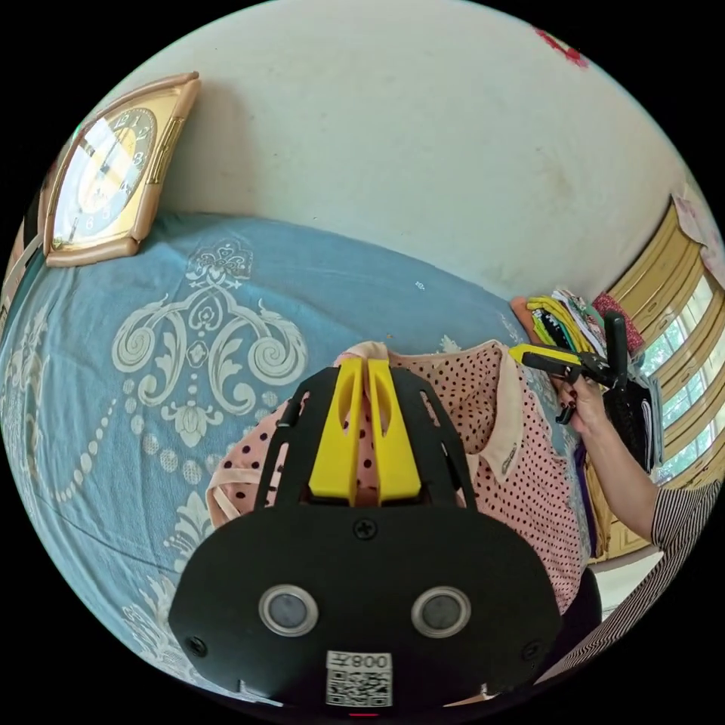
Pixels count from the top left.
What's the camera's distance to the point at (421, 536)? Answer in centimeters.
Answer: 4.5 cm.
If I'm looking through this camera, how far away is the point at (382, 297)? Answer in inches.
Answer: About 15.4 in from the camera.
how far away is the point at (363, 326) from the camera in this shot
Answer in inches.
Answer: The depth is 13.0 in.
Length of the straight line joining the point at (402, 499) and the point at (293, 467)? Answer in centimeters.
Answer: I get 3.9 cm.
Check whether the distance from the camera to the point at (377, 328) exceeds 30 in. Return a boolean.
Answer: false
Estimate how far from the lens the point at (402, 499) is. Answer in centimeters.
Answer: 6.2 cm, roughly.
